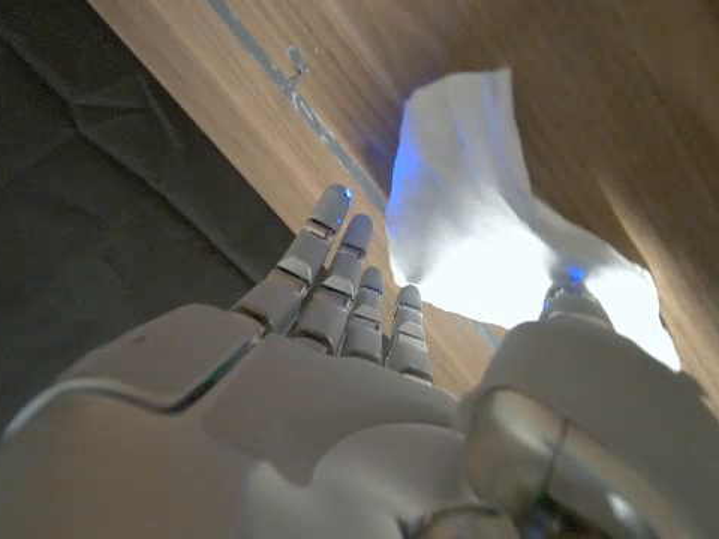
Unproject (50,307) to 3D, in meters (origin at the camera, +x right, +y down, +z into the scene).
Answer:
(-0.325, 0.038, 0.387)

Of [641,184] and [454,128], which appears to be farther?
[454,128]

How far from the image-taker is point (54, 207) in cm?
39.9

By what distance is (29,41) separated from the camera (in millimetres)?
413

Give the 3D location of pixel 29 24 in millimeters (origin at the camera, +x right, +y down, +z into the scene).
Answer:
(-360, -249, 415)

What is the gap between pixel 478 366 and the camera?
279mm

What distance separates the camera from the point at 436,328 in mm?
293

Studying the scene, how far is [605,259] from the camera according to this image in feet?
0.35

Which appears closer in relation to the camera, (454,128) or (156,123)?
(454,128)

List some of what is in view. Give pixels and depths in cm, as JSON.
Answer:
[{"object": "white cloth", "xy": [493, 225], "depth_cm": 12.5}]

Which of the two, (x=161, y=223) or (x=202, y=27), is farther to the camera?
(x=161, y=223)

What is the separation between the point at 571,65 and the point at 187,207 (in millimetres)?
432

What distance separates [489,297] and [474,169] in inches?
2.39

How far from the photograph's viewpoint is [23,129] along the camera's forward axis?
0.40 m

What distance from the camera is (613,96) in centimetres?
8.3

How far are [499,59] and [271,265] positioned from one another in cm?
38.1

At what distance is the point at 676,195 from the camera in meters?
0.09

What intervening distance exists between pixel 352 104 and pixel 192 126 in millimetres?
343
